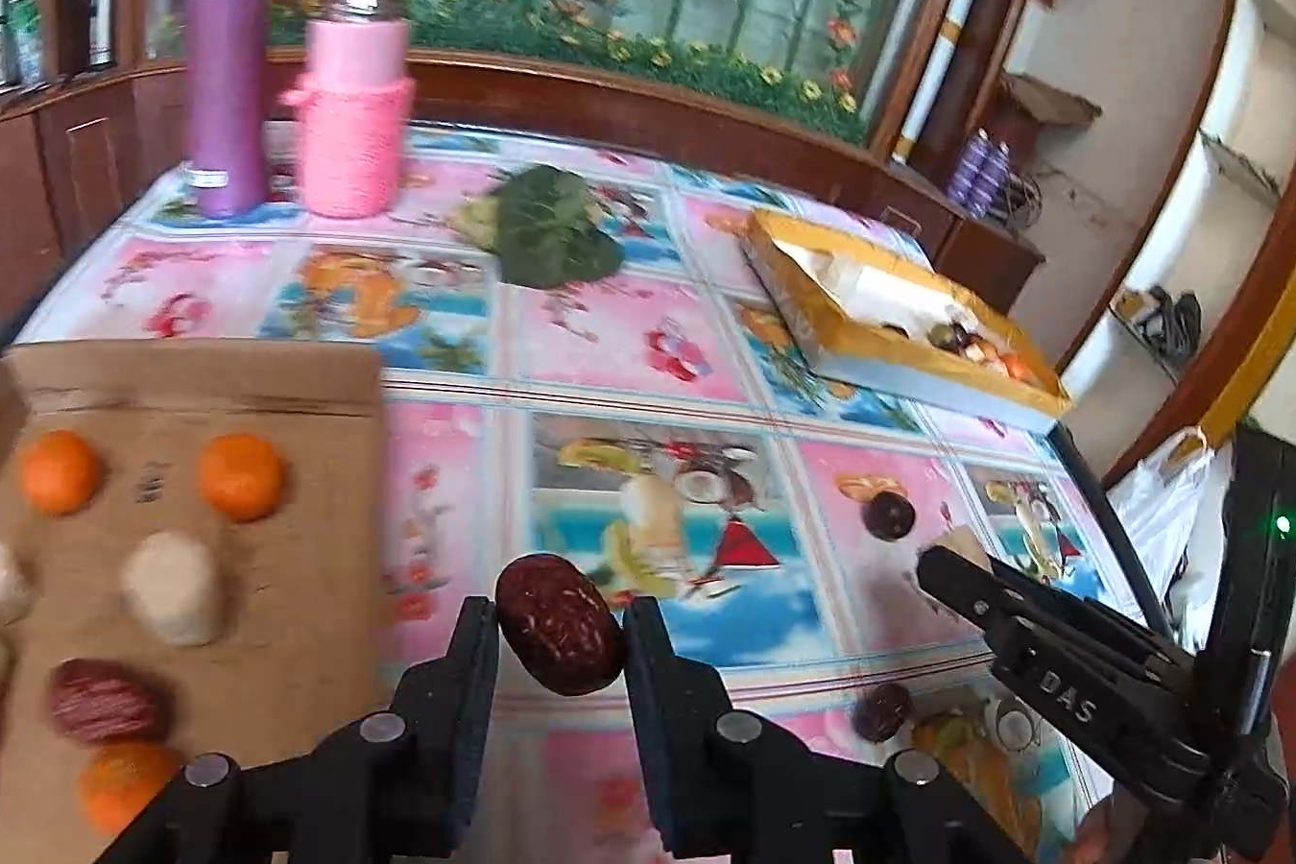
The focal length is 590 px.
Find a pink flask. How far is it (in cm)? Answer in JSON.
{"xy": [358, 92], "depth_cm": 31.0}
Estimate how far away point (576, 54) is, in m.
1.043
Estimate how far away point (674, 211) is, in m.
0.481
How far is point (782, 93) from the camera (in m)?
1.124
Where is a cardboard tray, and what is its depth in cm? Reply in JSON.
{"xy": [83, 581], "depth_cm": 16.5}
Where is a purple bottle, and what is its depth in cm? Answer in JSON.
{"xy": [226, 68], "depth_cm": 28.5}
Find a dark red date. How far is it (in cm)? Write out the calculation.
Location: (558, 636)
Opposite edges: (517, 557), (599, 691)
Size in the image = sqrt((599 - 517)**2 + (691 - 557)**2) = 157 px
Real size ~ 3.4 cm
Depth = focal length * real size / size in the image = 590 * 3.4 / 157 = 12.8 cm
